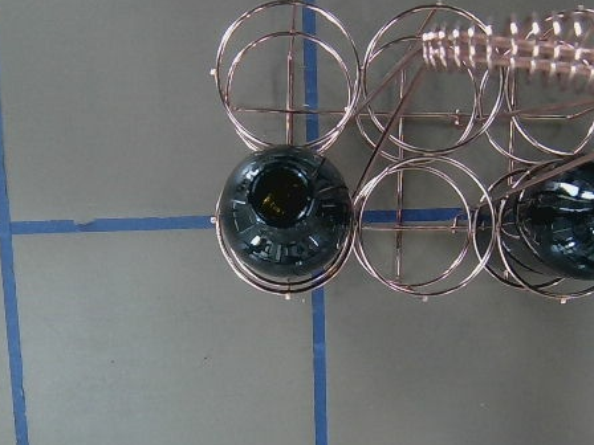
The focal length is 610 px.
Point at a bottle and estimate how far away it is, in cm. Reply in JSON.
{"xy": [285, 211], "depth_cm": 23.4}
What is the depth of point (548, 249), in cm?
34.4
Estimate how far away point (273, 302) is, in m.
0.493
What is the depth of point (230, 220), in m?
0.327
